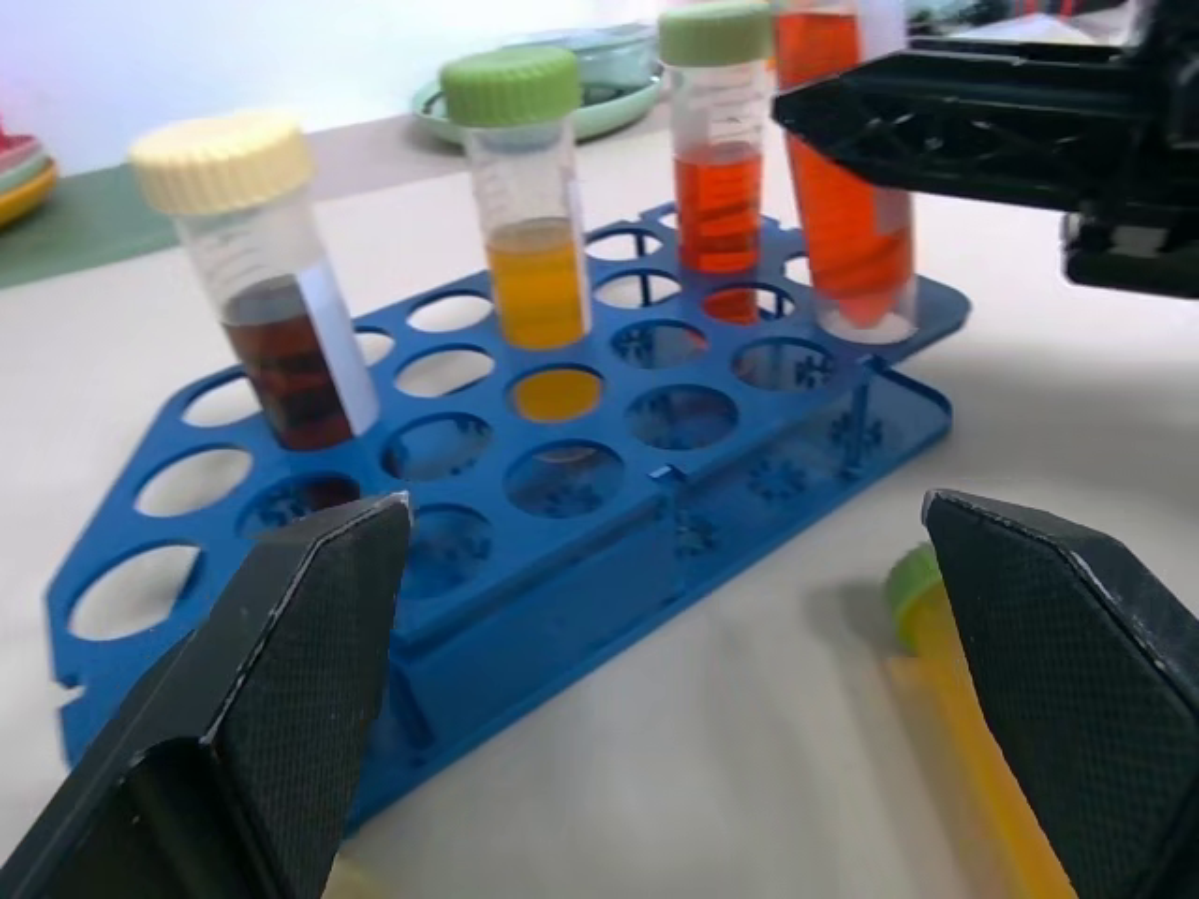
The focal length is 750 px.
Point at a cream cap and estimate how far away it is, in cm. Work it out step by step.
Position in the image: (197, 167)
Opposite edges: (138, 176), (309, 151)
Apparent size = √((309 − 138)² + (176 − 151)²) = 173 px
Actual size ≈ 3.2 cm
Depth = focal length × actual size ÷ apparent size = 750 × 3.2 ÷ 173 = 13.9 cm
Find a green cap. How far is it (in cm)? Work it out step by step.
Position in the image: (521, 85)
Opposite edges: (445, 94), (579, 79)
Apparent size = √((579 − 445)² + (94 − 79)²) = 135 px
Actual size ≈ 3.2 cm
Depth = focal length × actual size ÷ apparent size = 750 × 3.2 ÷ 135 = 17.8 cm
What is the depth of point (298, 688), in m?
0.068
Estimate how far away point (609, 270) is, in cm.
25.3
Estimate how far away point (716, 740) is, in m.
0.162
